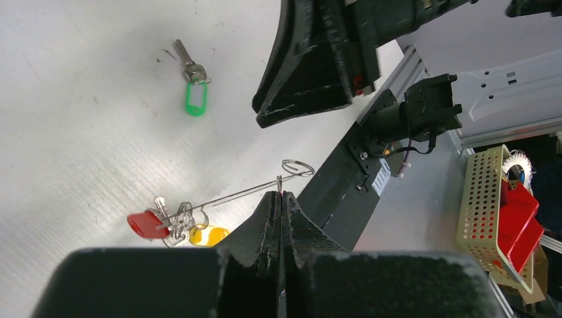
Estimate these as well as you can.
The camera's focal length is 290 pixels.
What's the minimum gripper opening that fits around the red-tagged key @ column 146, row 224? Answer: 1.2 in.
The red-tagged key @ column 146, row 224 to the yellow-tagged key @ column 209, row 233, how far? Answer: 2.5 in.
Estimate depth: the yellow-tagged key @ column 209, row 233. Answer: 11.9 in.
